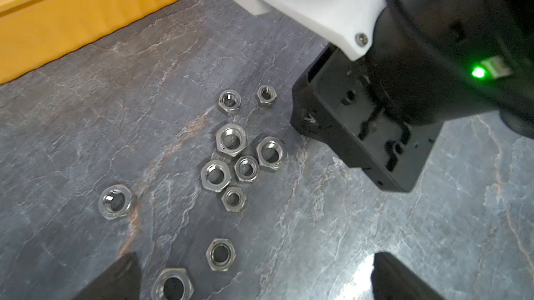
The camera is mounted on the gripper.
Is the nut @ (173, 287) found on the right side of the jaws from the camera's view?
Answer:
No
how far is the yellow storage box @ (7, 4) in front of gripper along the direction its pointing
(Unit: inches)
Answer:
About 3.8 in along the axis.
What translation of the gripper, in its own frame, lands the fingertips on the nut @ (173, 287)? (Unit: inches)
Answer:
The gripper should go 2.1 in to the left, 2.8 in down and 1.4 in forward.
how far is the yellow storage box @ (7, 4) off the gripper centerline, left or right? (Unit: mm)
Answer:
148 mm to the left.
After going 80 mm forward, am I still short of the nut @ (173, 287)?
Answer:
No
